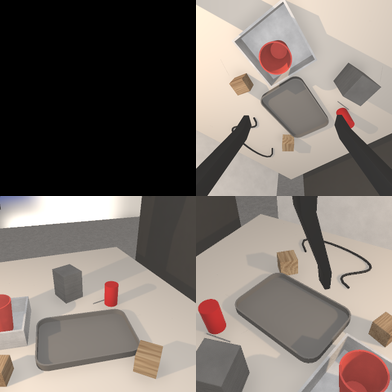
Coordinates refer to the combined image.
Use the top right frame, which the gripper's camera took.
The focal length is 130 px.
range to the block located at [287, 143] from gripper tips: 16.8 inches
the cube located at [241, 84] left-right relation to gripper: Left
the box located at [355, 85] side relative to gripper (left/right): Right
